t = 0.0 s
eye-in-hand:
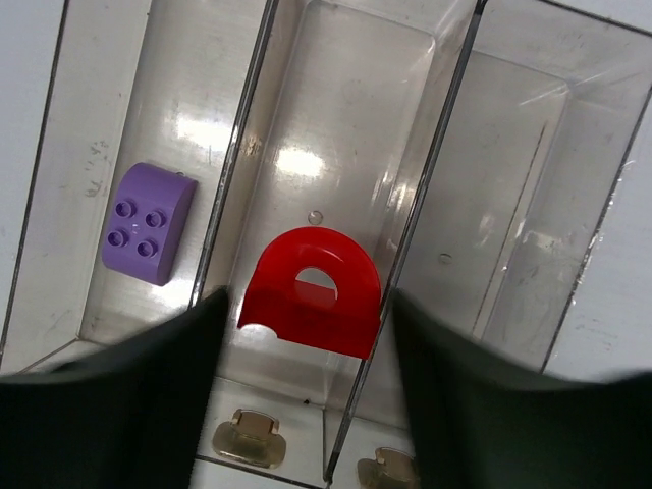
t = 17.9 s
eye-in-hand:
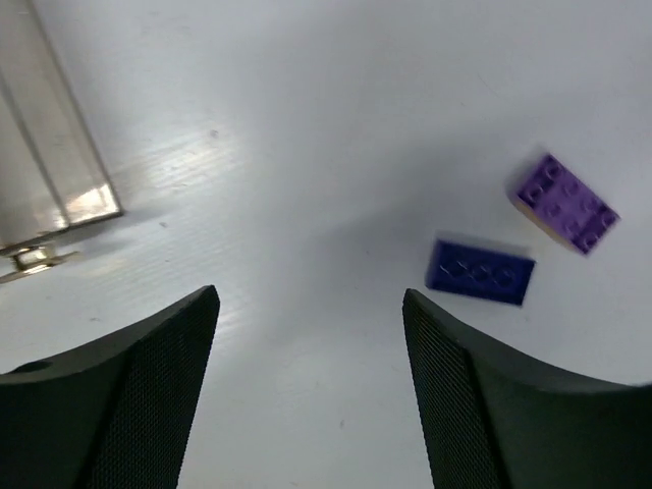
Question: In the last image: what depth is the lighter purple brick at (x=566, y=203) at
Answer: 23.5cm

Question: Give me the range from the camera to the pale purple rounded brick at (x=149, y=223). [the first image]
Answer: 20.2cm

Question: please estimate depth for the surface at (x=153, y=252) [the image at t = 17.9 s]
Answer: 24.7cm

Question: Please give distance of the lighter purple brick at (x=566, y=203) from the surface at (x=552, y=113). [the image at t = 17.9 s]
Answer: 5.6cm

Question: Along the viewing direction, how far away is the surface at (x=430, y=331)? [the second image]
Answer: 11.2cm

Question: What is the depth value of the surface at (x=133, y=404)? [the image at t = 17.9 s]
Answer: 8.7cm

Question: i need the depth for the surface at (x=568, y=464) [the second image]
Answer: 5.4cm

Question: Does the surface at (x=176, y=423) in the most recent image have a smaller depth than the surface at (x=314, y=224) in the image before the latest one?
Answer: yes

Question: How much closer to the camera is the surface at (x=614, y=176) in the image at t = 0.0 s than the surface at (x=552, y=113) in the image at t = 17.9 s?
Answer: 7.9cm

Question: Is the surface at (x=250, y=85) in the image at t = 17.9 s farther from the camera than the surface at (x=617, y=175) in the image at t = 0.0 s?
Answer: yes

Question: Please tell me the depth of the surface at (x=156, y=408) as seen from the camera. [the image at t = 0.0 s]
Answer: 8.8cm

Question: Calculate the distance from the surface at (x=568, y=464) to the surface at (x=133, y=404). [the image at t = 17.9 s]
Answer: 8.2cm

